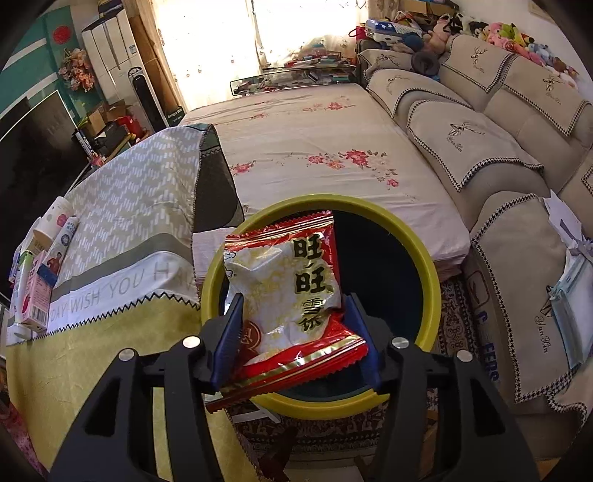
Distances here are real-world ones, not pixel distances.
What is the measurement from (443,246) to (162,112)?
8.674 ft

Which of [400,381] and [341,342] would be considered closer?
[400,381]

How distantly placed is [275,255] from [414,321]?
16.6 centimetres

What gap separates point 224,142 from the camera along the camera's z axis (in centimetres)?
134.2

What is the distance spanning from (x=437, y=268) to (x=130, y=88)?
277.8cm

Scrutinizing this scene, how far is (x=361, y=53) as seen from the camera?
141.8 centimetres

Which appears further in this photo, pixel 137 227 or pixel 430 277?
pixel 137 227

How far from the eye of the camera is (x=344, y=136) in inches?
47.06

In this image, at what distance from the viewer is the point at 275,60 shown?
191.0cm

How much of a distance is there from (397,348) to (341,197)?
21.0 centimetres

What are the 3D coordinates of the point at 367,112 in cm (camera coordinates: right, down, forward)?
(52.2, -92.5, 137.0)

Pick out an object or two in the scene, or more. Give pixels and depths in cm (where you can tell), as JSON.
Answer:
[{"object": "sofa", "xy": [500, 156]}, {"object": "open yellow-rimmed trash bin", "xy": [426, 259], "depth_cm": 19.9}]

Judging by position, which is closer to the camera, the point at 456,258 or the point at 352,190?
the point at 456,258

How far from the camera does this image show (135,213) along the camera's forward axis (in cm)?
23.7

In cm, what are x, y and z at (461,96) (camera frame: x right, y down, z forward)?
(117.3, -102.2, 102.3)

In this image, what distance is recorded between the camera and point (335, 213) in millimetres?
266

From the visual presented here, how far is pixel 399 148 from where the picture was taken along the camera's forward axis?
1079 mm

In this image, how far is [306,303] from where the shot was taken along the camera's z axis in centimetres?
10.7
